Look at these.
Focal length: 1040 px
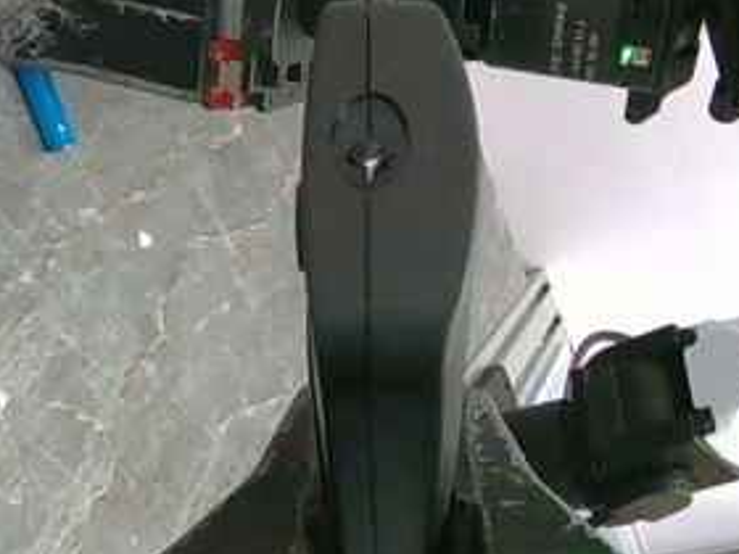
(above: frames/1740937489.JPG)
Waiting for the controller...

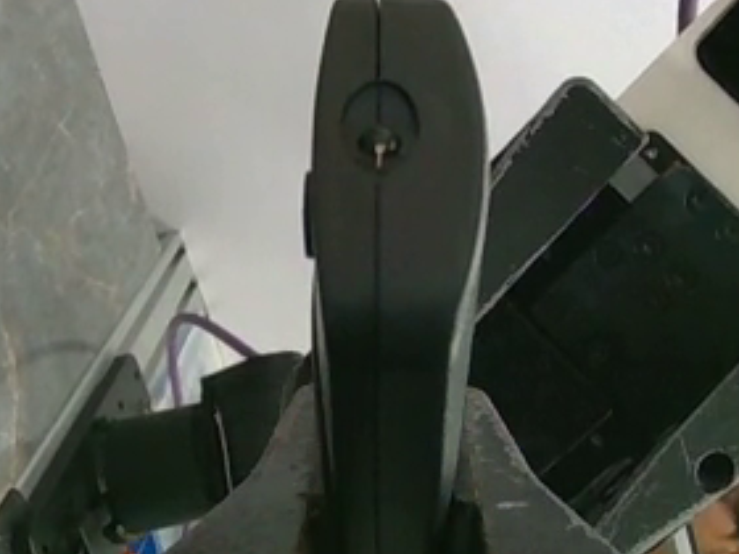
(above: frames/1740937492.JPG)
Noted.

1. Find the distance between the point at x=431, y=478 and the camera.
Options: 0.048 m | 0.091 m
0.091 m
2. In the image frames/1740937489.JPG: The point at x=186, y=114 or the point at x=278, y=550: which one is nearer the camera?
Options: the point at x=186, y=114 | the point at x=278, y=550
the point at x=278, y=550
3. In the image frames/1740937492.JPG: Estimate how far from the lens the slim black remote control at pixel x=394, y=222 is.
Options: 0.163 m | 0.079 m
0.079 m
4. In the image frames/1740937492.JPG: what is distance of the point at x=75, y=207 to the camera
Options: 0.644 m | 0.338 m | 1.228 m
0.644 m
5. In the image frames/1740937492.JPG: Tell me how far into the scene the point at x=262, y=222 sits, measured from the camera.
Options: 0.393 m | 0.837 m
0.837 m
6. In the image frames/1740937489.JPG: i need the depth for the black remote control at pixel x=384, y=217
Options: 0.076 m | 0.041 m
0.076 m
